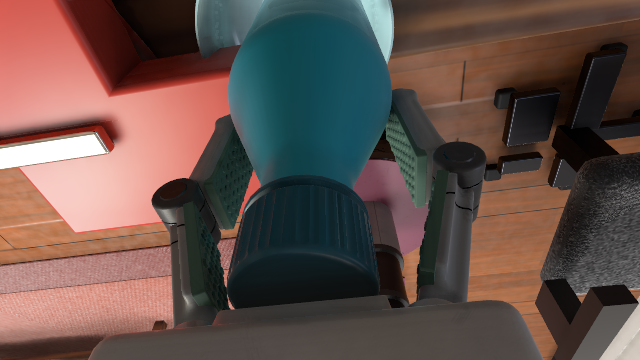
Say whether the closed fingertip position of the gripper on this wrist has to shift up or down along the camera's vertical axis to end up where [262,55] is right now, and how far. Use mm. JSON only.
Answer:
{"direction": "up", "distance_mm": 22}

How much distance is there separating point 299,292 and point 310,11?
0.322 feet

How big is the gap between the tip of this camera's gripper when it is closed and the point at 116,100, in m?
0.188

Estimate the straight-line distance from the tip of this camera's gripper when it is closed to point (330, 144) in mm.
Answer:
62

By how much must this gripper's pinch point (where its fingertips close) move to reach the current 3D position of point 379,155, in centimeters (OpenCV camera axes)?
(17.1, -5.1, 85.4)

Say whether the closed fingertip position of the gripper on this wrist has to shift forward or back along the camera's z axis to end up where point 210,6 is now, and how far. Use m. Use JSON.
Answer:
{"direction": "forward", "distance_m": 0.110}

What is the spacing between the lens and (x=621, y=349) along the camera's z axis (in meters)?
2.077

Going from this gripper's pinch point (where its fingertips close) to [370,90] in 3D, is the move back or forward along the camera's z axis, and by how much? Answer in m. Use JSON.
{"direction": "back", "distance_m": 0.040}

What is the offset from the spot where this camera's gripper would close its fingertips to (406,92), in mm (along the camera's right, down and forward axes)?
(37, -17, -10)

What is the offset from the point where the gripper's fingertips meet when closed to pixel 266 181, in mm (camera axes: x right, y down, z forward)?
(-13, 20, -67)

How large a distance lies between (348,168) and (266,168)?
2.2 cm

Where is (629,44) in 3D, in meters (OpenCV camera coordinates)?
(0.924, -0.405, 1.057)

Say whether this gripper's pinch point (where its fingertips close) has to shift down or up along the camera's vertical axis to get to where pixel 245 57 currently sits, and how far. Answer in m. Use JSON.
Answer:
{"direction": "up", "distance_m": 0.023}

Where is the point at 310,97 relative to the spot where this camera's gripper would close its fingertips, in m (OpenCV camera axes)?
(-0.002, -0.004, -0.055)

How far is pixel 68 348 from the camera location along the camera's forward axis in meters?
2.170

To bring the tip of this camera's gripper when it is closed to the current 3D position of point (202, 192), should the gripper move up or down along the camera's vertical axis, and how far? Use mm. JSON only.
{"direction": "down", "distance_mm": 24}

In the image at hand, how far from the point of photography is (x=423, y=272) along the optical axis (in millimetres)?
82

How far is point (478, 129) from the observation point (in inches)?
48.75

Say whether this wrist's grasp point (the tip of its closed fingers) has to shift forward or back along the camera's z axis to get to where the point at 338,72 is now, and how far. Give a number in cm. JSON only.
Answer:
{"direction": "back", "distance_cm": 4.7}
